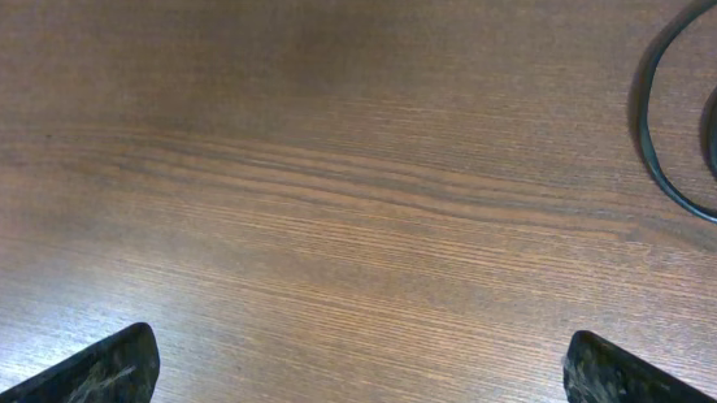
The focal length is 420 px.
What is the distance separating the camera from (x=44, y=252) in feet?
1.15

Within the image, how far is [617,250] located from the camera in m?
0.25

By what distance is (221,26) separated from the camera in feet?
1.09

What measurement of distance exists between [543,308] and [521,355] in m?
0.03

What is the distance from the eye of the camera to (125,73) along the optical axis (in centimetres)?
34.8

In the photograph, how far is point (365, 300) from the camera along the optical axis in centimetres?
28.5

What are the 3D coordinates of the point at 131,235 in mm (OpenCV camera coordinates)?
(-178, 27, 332)

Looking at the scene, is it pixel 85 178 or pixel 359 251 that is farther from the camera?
pixel 85 178

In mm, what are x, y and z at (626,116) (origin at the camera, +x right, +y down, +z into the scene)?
(167, -53, 257)

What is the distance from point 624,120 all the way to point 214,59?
29.3 centimetres

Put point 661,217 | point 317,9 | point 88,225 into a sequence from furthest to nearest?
point 88,225
point 317,9
point 661,217

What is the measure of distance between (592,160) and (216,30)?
29.0 cm

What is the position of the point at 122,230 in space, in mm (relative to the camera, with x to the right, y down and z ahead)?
(-186, 23, 335)

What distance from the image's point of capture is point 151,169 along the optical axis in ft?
1.09

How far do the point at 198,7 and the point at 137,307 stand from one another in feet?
0.79

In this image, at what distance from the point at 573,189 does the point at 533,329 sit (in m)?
0.09

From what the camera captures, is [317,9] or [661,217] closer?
[661,217]

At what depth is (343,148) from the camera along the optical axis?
0.978ft

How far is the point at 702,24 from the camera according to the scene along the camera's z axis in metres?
0.25

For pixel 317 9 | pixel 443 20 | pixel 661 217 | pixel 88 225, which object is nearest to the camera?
pixel 661 217

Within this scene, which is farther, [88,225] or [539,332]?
[88,225]

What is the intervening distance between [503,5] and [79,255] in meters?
0.37

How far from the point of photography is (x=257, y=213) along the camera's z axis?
30.9 cm
